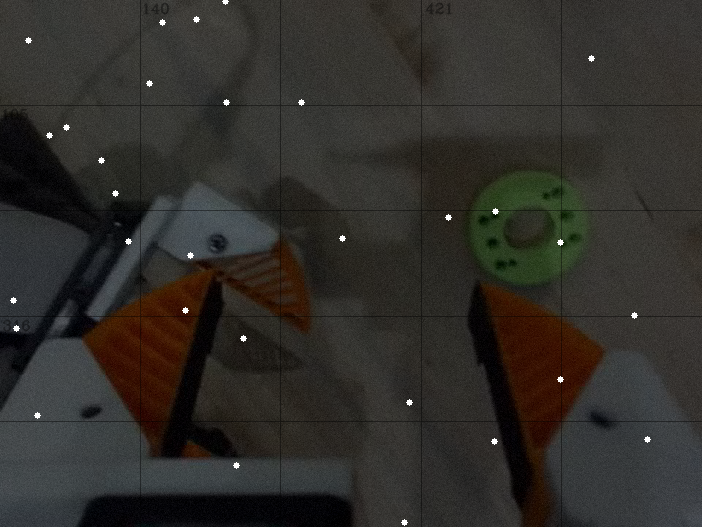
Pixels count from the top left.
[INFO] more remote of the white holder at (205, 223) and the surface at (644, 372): white holder at (205, 223)
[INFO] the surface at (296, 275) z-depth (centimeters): 29.8
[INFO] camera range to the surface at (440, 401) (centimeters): 46.5
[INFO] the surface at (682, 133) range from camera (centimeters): 40.3
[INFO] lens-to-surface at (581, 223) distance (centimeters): 40.4
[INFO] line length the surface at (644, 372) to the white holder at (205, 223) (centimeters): 21.4
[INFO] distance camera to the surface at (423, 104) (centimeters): 41.8
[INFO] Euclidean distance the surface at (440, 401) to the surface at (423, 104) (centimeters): 24.9
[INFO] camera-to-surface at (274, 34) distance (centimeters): 41.9
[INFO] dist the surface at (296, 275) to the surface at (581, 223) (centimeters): 23.3
